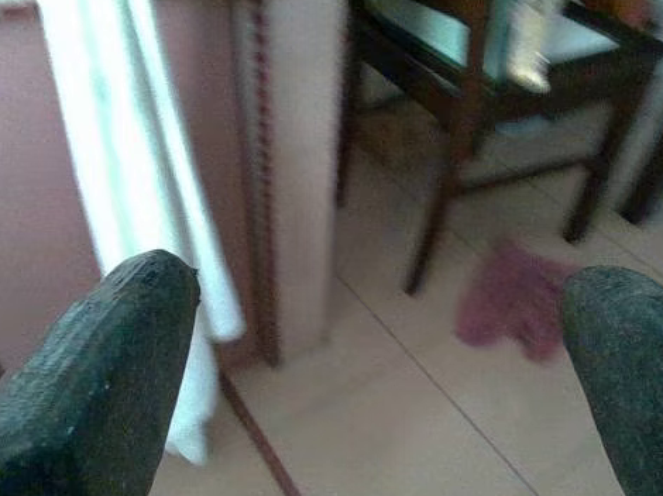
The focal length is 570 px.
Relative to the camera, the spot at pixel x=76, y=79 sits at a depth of 16.8 in.
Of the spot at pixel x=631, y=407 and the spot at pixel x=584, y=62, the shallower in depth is the spot at pixel x=631, y=407.
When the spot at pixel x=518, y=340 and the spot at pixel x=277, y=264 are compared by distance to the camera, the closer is the spot at pixel x=277, y=264.
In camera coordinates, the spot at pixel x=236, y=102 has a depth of 25.4 in.
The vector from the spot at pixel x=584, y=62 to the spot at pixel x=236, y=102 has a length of 22.7 in.
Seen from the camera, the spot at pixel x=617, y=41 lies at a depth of 36.4 in.
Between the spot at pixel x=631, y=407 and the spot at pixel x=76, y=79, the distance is 17.5 in.
